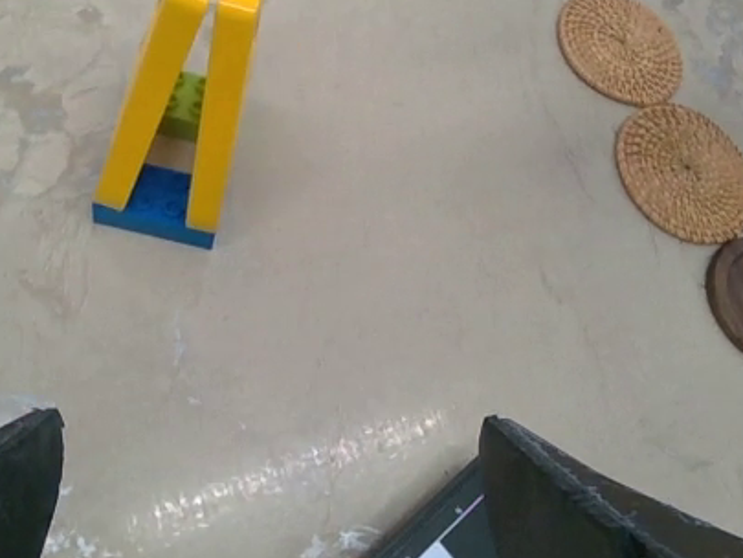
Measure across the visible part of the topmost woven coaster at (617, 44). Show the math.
Real span ≈ 10.0 cm
Edges: (559, 17), (681, 78)
Span in pixels = √((681 − 559)² + (78 − 17)²) = 136 px
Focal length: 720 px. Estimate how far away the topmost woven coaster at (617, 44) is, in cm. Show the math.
Distance from the camera = focal length × real span / span in pixels = 720 × 10.0 / 136 = 52.9 cm
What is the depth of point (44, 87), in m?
0.399
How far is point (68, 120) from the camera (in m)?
0.395
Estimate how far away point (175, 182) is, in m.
0.370
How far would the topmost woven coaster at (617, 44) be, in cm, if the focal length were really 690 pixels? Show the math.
Distance from the camera = focal length × real span / span in pixels = 690 × 10.0 / 136 = 50.7 cm
